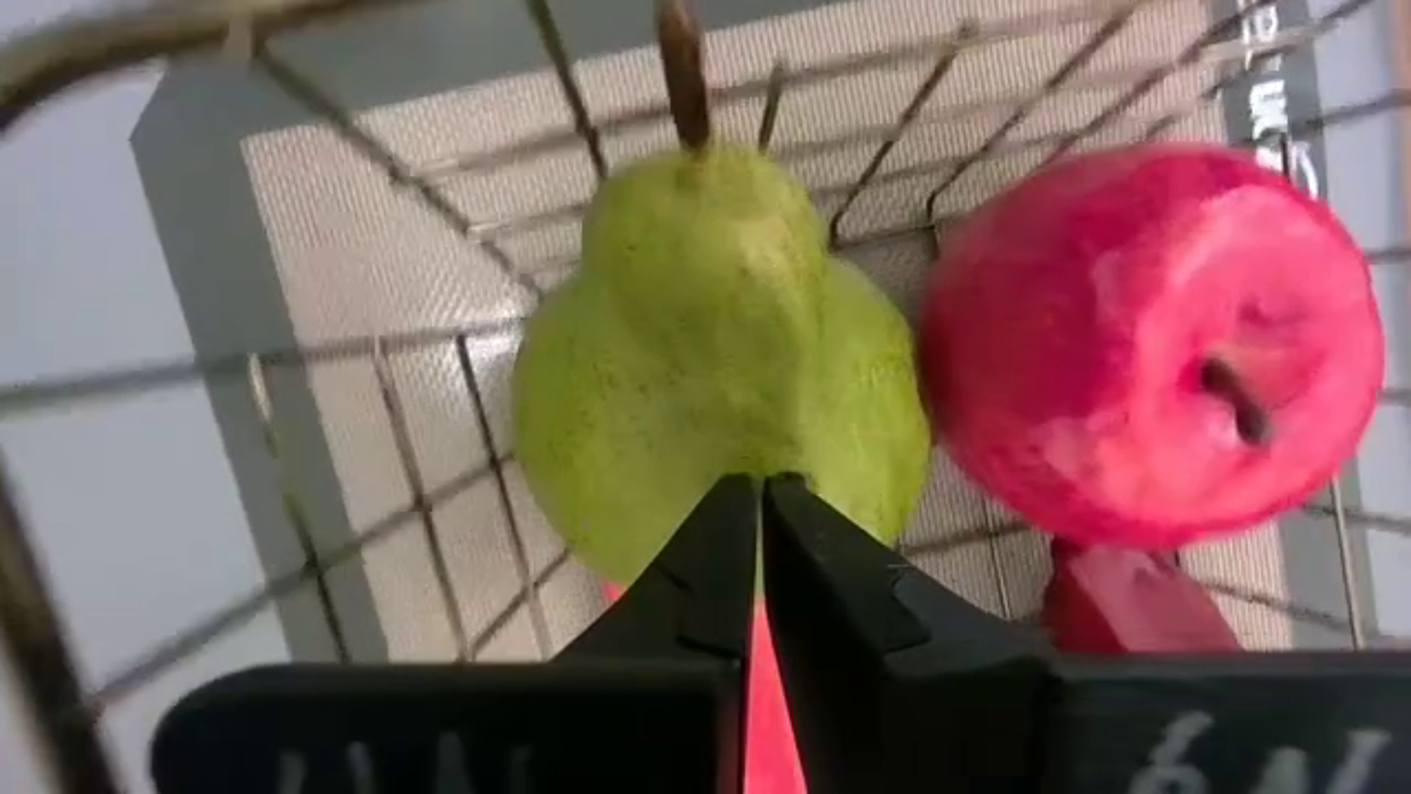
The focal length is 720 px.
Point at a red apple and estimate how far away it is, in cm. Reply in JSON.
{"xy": [1147, 342], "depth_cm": 11.7}
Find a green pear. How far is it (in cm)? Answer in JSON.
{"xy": [711, 387], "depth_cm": 11.5}
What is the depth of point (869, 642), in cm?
6.1
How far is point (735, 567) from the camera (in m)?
0.074
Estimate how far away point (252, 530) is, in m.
0.186
